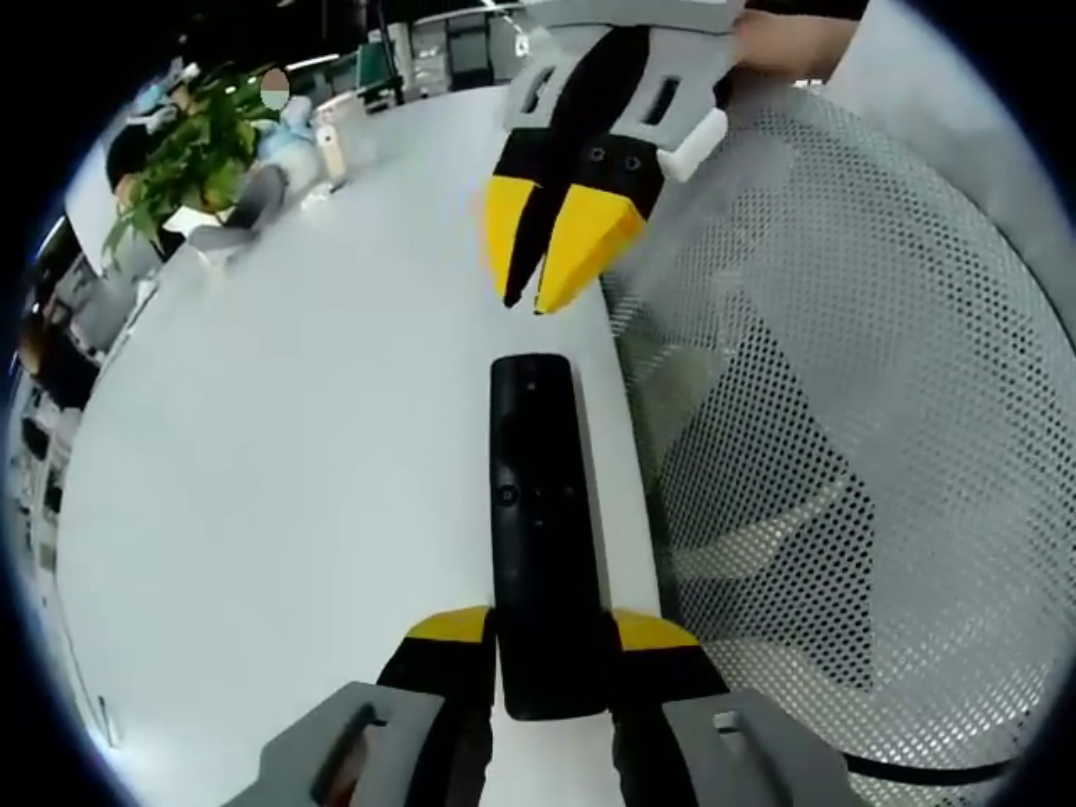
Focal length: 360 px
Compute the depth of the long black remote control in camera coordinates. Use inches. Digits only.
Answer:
4
